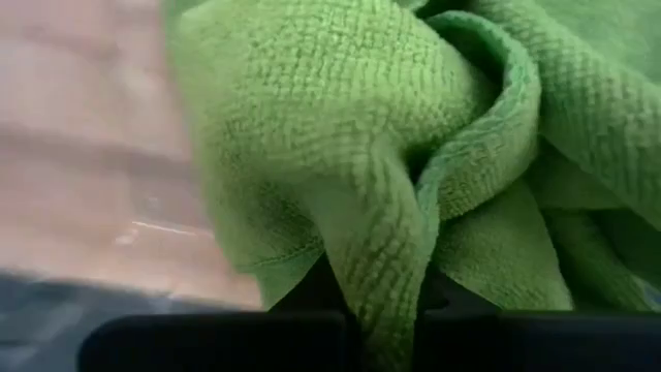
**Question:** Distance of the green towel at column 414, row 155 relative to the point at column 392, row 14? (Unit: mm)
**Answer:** 35 millimetres

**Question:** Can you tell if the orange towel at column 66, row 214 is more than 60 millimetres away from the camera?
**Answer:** There isn't an orange towel in this view.

